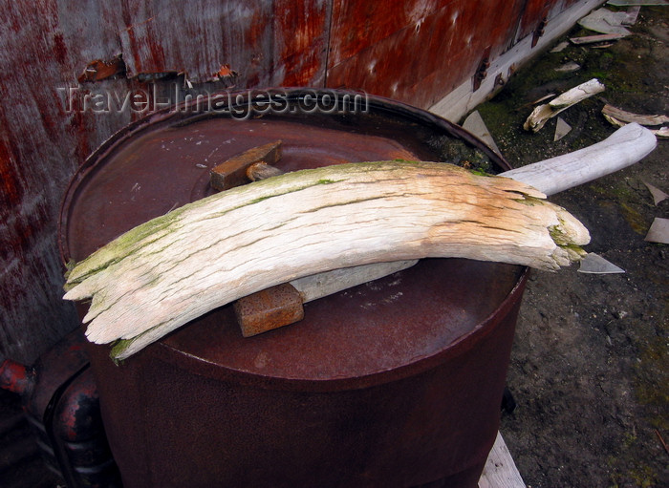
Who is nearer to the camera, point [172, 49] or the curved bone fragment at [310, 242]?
the curved bone fragment at [310, 242]
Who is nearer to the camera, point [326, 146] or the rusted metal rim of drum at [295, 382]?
the rusted metal rim of drum at [295, 382]
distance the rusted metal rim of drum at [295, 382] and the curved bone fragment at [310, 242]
16.0 cm
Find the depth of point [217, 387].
96.5 cm
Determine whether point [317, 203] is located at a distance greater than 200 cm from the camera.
no
